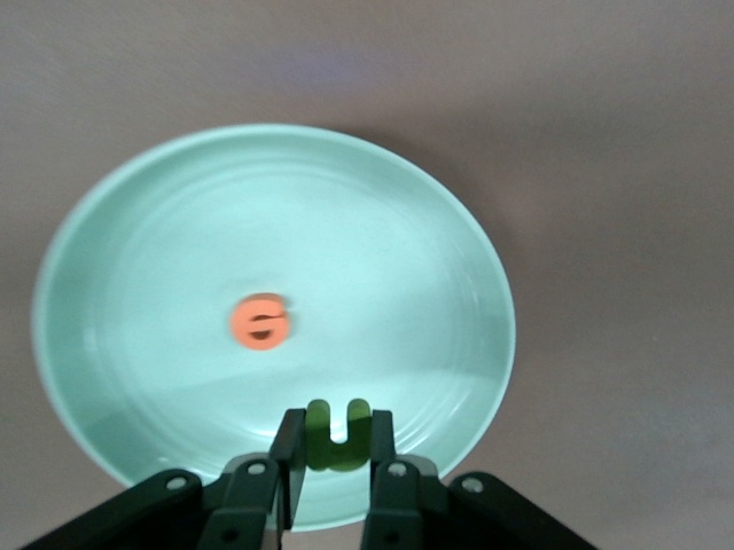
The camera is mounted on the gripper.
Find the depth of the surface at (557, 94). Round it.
7 inches
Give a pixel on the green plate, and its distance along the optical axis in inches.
(173, 229), 7 inches
